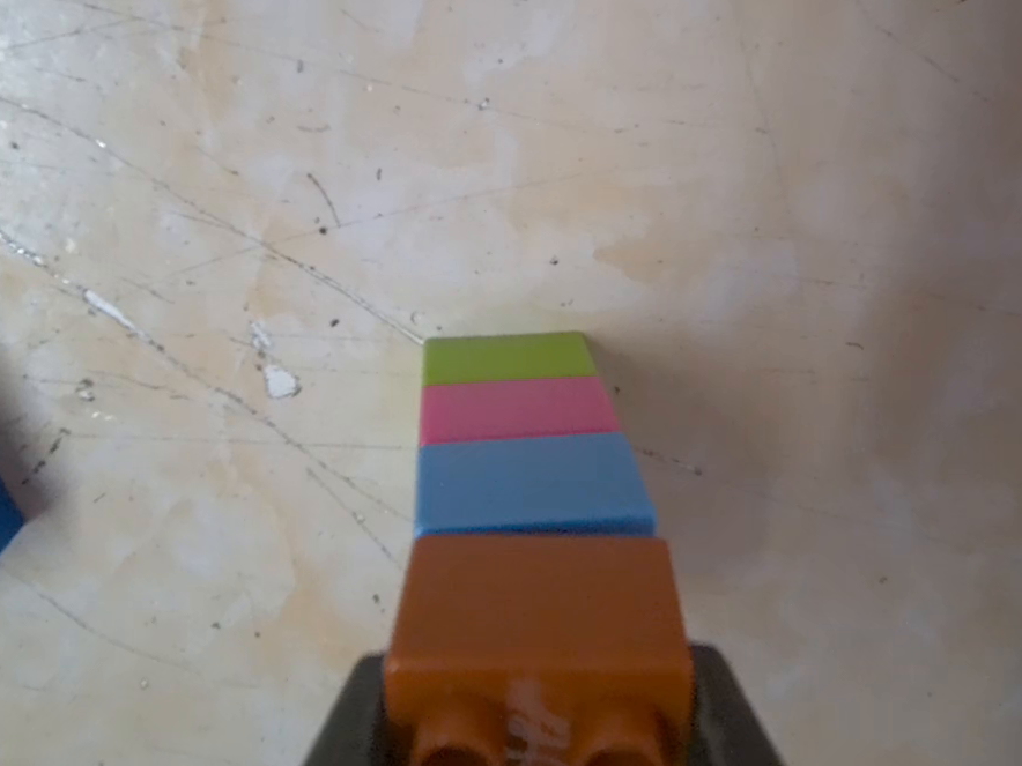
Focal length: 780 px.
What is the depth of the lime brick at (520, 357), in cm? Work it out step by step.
Actual size: about 3.1 cm
Edge pixels: (423, 363), (589, 353)
Apparent size = sqrt((589 - 423)^2 + (363 - 353)^2) = 166 px
Depth = focal length * actual size / apparent size = 780 * 3.1 / 166 = 14.6 cm
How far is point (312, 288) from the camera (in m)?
0.147
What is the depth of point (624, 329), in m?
0.157
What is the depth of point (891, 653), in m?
0.188
